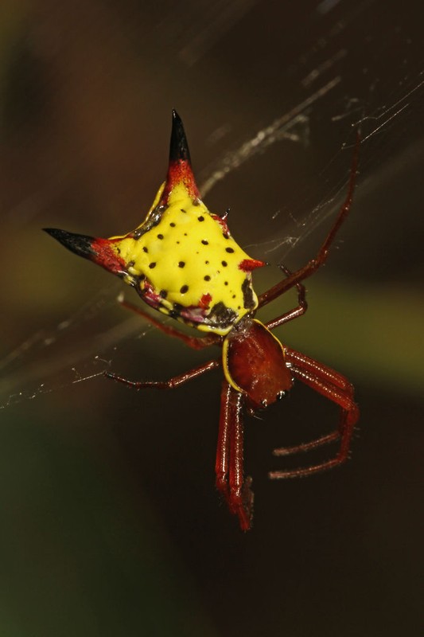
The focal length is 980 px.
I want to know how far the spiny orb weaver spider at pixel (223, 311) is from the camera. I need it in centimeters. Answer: 3.1 centimeters.
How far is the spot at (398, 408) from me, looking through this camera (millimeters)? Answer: 43 millimeters.
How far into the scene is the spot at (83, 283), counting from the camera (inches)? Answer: 1.7 inches.
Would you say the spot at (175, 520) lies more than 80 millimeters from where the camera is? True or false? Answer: False.
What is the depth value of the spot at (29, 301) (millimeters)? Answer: 45 millimeters.
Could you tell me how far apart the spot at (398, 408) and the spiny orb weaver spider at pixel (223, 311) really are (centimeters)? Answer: 1.5 centimeters.
